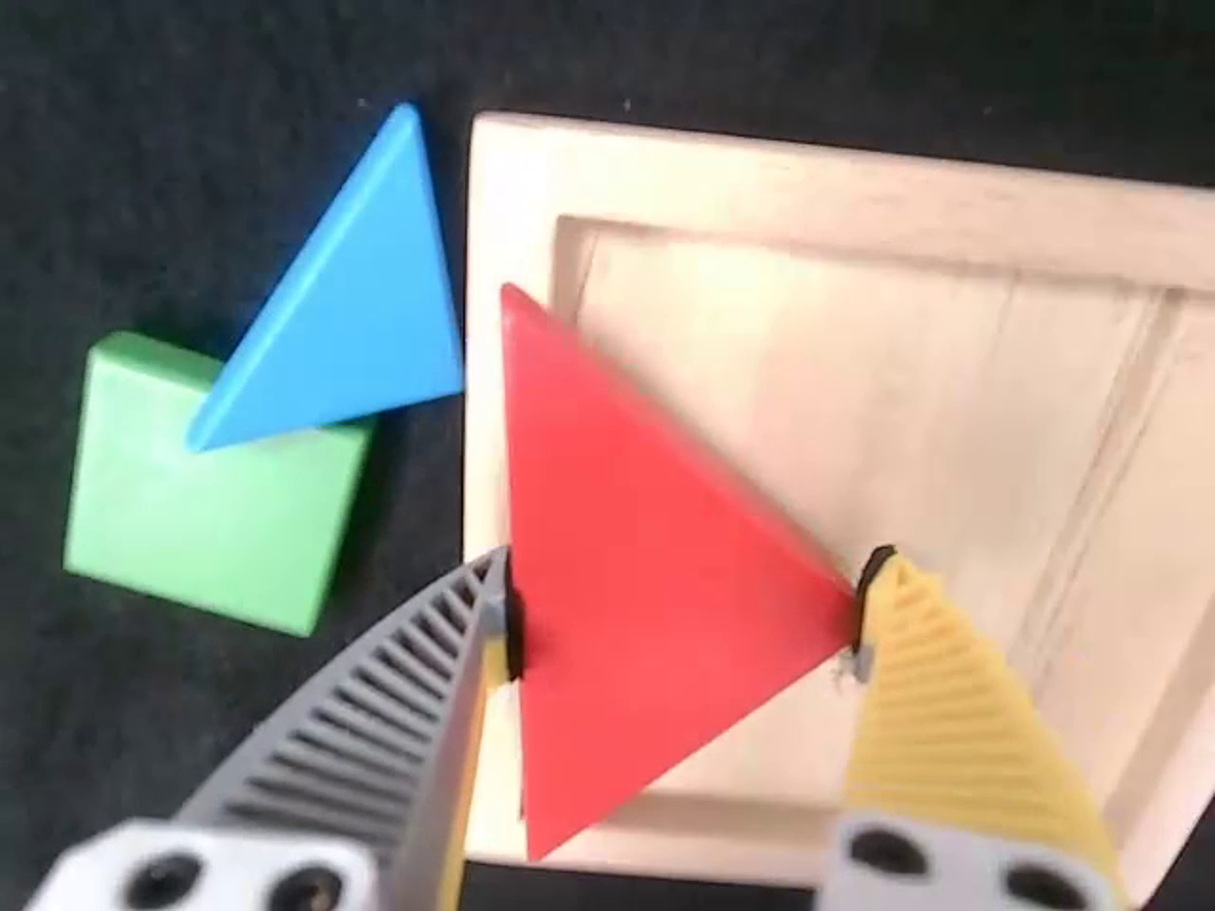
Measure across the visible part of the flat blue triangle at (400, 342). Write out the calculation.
True span ≈ 2.4 cm
Edge pixels: (288, 269), (461, 383)
Span in the image = √((461 - 288)² + (383 - 269)²) = 207 px
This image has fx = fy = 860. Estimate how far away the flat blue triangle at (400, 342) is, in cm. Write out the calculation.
Depth = focal length × true span / span in the image = 860 × 2.4 / 207 = 10.0 cm
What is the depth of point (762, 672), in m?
0.118
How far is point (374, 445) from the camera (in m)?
0.119
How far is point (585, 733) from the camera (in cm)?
12.2
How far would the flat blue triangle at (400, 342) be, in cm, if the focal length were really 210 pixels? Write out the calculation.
Depth = focal length × true span / span in the image = 210 × 2.4 / 207 = 2.4 cm
